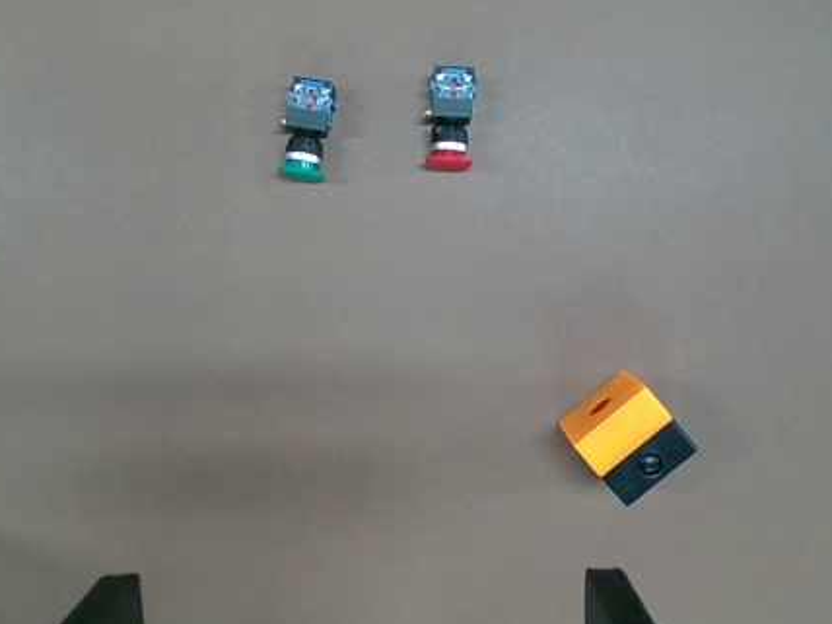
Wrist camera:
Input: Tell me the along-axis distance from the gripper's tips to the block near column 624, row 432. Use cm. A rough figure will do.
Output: 40 cm
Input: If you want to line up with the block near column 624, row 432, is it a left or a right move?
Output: Right
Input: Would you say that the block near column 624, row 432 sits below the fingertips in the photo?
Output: No
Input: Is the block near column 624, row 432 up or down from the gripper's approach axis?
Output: Down
